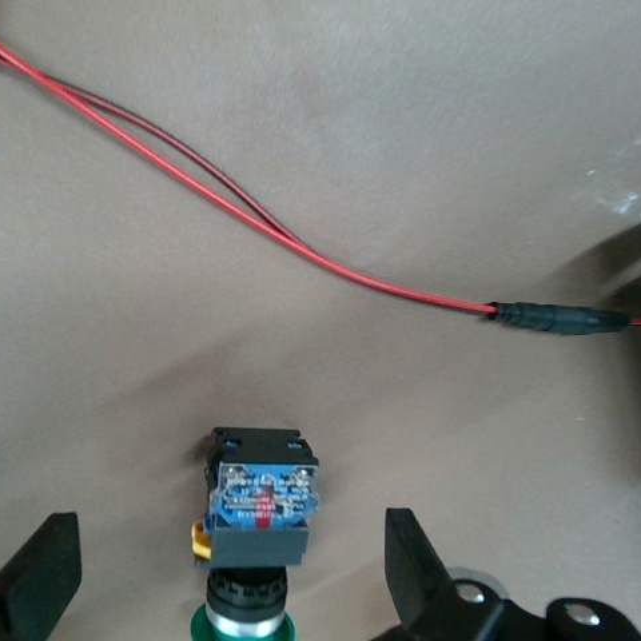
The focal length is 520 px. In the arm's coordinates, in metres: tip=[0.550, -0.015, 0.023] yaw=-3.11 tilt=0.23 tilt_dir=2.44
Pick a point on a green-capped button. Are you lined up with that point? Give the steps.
Green-capped button: at (258, 514)
Going straight down, the gripper lands at: (233, 510)
Error right in the picture ≈ 0.008 m
Error up in the picture ≈ -0.002 m
Picture right, in the arm's axes = (cos(yaw), sin(yaw)) = (cos(-3.11), sin(-3.11)) = (-1.000, -0.032)
Picture up, in the arm's axes = (-sin(yaw), cos(yaw)) = (0.032, -1.000)
Move = error right * picture right + error up * picture up = 0.008 * (-1.000, -0.032) + (-0.002) * (0.032, -1.000) = (-0.008, 0.002) m
Target = tip + move = (0.550, -0.015) + (-0.008, 0.002) = (0.542, -0.013) m
Distance to move = sqrt((-0.008)^2 + 0.002^2) = 0.008 m
Lined up (within 0.02 m)? 0.008 < 0.02, so yes
